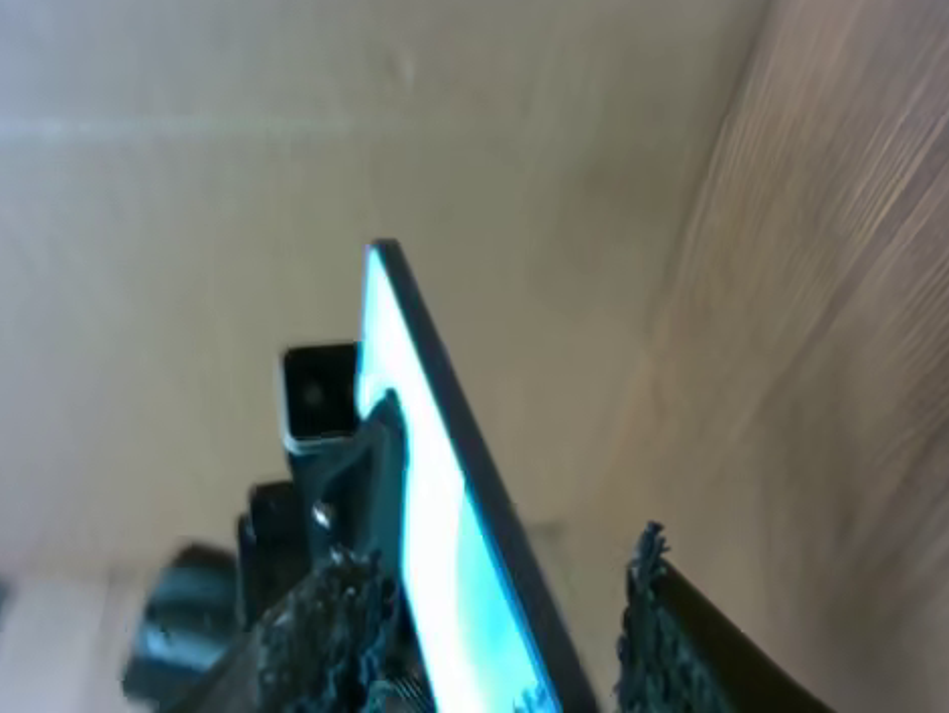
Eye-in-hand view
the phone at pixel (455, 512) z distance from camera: 5 in
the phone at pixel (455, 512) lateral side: left
